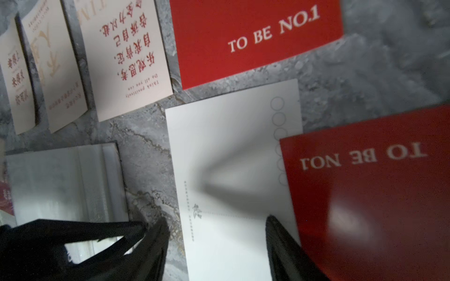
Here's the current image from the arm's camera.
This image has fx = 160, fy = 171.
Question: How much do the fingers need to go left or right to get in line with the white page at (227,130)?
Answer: right by 5 mm

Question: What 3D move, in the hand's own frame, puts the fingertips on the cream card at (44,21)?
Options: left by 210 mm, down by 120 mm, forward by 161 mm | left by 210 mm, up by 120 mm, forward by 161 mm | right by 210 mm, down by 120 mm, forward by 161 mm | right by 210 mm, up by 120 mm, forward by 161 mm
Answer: left by 210 mm, up by 120 mm, forward by 161 mm

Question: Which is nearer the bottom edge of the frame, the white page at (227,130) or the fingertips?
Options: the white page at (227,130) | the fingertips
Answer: the fingertips

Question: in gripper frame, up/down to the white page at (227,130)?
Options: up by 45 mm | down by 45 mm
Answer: up by 45 mm

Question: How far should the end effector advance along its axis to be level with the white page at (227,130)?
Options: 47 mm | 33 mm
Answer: 33 mm

